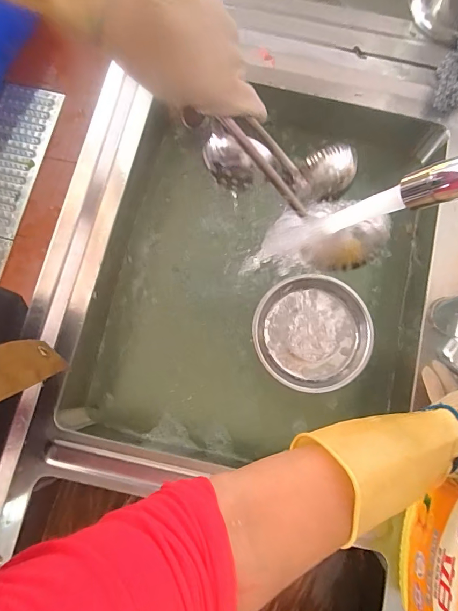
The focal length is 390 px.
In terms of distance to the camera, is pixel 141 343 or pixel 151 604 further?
pixel 141 343

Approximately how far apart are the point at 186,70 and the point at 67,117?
1362 millimetres

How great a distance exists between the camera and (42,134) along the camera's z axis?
144.6 centimetres

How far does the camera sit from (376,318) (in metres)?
0.566

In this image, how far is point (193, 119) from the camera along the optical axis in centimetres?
34.4

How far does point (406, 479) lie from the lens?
0.924ft

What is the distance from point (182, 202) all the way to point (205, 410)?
0.318 m

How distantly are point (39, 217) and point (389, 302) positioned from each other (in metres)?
1.264

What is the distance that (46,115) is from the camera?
144.3 cm

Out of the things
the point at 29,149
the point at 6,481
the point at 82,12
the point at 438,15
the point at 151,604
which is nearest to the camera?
the point at 151,604

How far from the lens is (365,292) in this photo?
58.4cm

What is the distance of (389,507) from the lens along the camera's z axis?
27.6cm

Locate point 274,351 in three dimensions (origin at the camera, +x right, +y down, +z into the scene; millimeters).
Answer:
(67, 67, 569)

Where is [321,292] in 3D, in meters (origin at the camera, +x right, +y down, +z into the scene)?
(0.139, -0.020, 0.579)

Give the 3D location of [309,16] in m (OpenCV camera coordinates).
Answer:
(0.116, -0.416, 0.561)

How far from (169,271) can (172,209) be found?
102mm

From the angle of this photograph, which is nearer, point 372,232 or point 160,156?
point 372,232

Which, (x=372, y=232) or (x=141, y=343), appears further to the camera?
(x=141, y=343)

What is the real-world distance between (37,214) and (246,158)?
1264 millimetres

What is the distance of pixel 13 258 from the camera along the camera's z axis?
1.366 m

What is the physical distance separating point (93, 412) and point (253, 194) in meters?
0.396

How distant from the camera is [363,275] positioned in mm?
587

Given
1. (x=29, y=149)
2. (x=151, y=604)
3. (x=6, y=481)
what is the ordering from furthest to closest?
1. (x=29, y=149)
2. (x=6, y=481)
3. (x=151, y=604)
